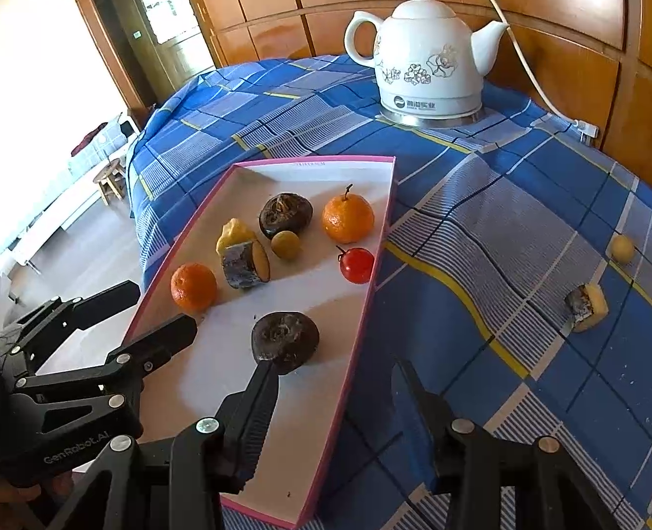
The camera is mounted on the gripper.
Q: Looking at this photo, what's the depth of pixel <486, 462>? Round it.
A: 6 cm
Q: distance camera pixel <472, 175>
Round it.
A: 26 cm
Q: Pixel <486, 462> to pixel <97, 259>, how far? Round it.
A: 191 cm
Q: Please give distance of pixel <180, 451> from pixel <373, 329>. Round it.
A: 16 cm
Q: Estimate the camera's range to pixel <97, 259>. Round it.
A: 139 cm
